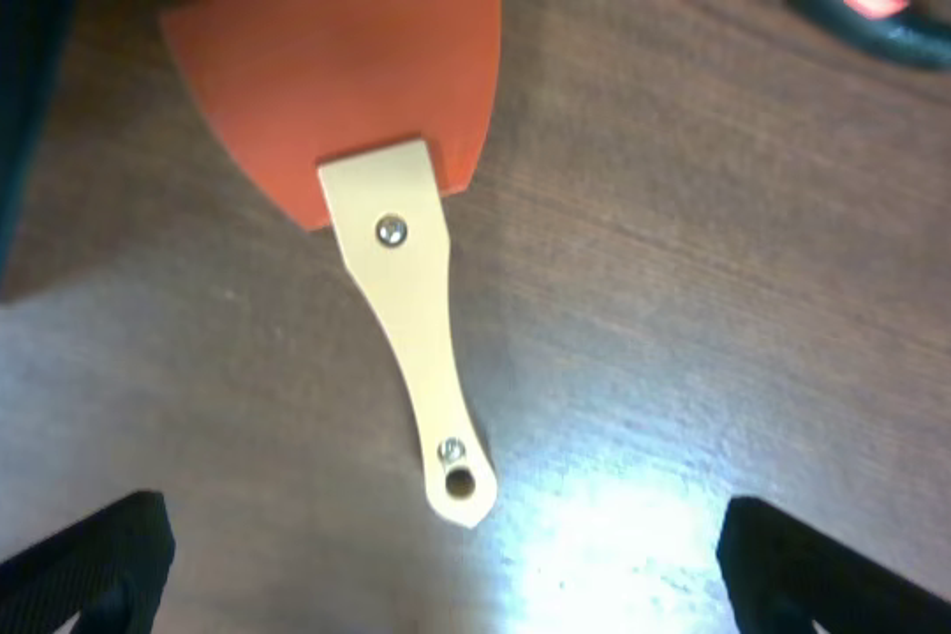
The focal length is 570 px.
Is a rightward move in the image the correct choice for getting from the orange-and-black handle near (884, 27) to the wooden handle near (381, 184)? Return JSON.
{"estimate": "no"}
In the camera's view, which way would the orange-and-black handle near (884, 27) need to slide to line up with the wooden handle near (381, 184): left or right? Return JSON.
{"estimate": "left"}
